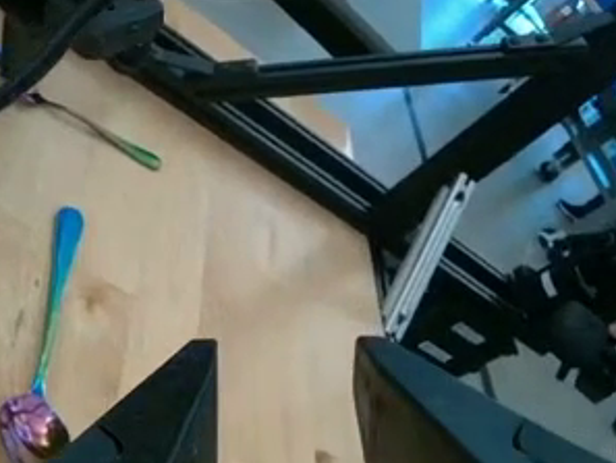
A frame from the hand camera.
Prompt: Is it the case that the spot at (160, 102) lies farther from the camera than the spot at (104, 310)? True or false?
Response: true

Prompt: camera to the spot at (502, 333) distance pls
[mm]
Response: around 750 mm

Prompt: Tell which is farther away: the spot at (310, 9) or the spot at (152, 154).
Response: the spot at (310, 9)

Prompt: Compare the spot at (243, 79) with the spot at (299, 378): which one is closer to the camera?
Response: the spot at (299, 378)

